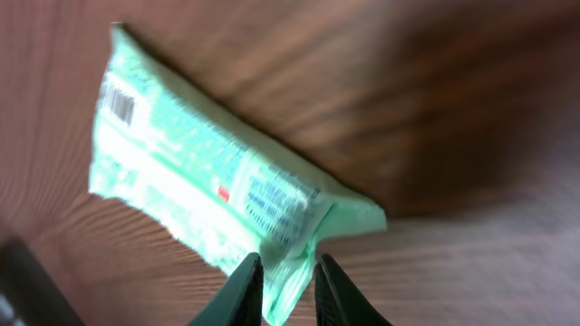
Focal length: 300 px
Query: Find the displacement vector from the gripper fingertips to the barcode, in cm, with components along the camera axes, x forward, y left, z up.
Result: (2.8, 7.1, 6.0)
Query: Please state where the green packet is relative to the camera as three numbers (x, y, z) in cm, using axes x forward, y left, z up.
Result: (10.6, 1.6, -1.4)
